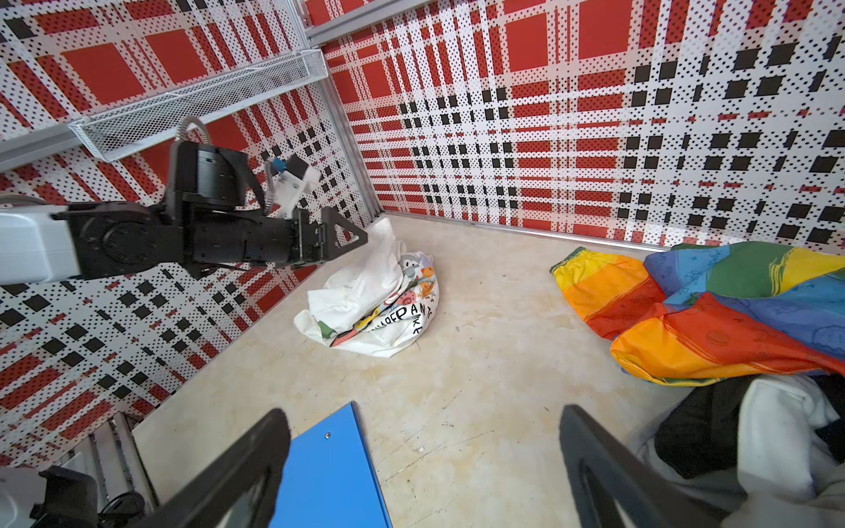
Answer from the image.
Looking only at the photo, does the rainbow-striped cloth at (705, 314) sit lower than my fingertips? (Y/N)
N
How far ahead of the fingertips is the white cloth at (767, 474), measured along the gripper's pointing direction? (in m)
about 0.075 m
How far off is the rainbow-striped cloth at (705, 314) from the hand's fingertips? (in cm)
about 28.8 cm
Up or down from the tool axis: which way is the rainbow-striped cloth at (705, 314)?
down
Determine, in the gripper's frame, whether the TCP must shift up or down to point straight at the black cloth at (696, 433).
down
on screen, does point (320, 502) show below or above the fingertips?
below
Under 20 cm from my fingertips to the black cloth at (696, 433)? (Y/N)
N
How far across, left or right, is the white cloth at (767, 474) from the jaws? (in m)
0.276 m to the right
